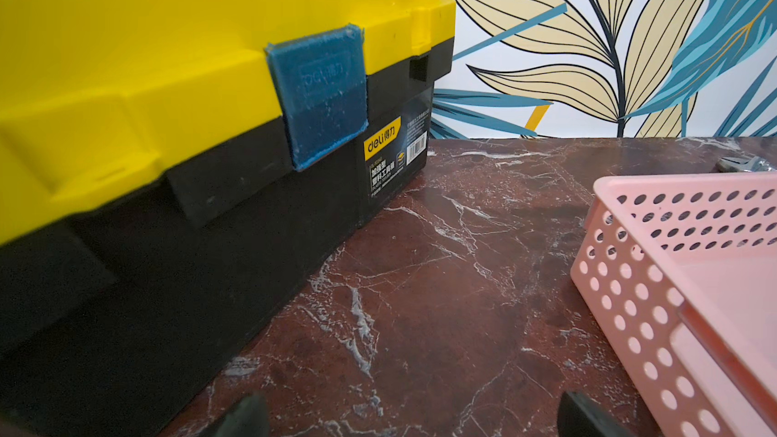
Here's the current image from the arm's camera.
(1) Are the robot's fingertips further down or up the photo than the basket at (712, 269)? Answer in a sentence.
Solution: The robot's fingertips are further down in the photo.
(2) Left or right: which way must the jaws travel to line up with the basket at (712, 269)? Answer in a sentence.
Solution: For the basket at (712, 269), it's right.
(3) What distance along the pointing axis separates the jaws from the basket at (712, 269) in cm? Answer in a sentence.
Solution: That'd be 16 cm.
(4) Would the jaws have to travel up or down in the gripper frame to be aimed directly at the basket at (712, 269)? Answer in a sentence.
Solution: It's down.
